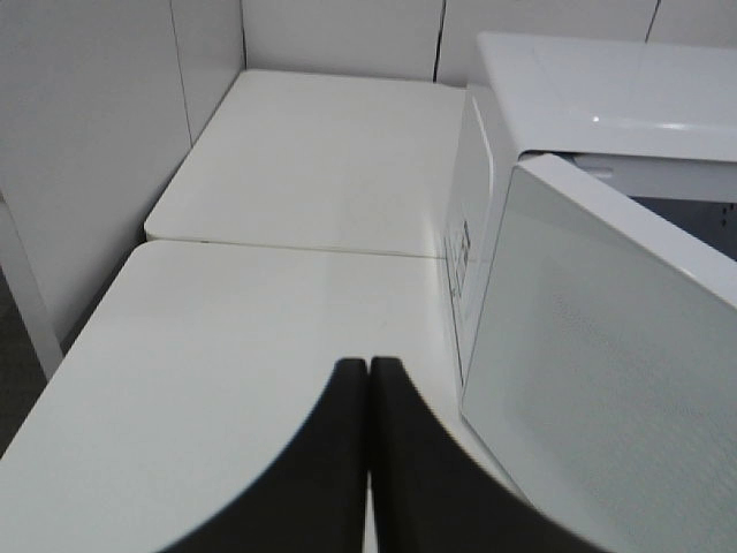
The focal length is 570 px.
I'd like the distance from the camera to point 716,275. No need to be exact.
About 26 cm
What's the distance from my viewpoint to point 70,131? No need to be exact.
About 55 cm
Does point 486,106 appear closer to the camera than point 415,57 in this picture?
Yes
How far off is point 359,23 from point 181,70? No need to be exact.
About 40 cm
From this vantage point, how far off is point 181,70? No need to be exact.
About 80 cm
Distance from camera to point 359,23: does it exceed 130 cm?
No
